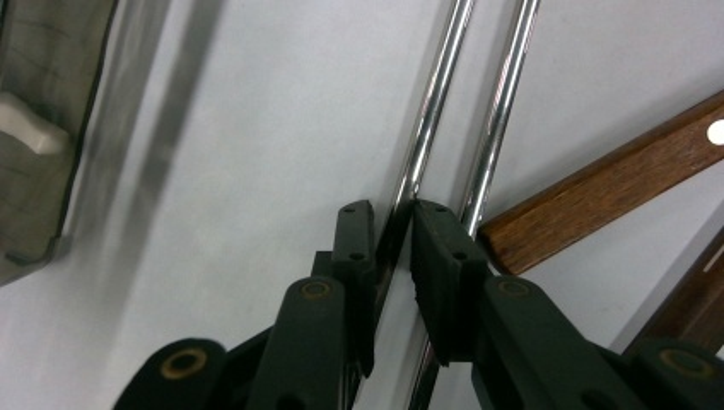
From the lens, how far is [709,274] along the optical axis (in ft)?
0.342

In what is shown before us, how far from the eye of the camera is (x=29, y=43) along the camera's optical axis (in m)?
0.077

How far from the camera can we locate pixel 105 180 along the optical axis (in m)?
0.107

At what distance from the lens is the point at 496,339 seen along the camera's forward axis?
6.2 centimetres

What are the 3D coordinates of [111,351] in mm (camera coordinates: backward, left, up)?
(-119, 81, -47)

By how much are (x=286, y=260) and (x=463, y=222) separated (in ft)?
0.173

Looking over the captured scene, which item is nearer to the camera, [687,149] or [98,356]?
[687,149]

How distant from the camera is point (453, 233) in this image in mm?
80

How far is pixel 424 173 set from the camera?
0.105 metres

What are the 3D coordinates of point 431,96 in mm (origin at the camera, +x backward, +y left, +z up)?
(-99, -19, 29)

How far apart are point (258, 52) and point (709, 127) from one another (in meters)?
0.117

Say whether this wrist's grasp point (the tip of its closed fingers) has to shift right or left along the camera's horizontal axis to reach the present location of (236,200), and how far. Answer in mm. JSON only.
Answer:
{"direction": "left", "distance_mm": 46}

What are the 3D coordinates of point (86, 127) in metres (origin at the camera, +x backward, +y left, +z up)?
(-0.101, 0.075, 0.021)

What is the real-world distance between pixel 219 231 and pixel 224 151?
0.94 inches

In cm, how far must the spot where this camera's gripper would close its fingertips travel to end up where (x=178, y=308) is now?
7.2

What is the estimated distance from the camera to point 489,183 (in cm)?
10.4

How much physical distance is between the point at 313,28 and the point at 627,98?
8.6 cm

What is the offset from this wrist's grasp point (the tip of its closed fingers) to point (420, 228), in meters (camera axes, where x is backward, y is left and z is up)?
(0.027, -0.004, 0.002)

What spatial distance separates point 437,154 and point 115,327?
0.374 ft

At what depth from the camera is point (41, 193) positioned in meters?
0.095

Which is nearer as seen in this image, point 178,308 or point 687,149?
point 687,149

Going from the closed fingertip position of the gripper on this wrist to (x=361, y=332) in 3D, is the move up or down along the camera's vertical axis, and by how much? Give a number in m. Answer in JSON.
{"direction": "down", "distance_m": 0.017}

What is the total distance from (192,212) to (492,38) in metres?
0.096

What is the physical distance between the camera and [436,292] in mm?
78
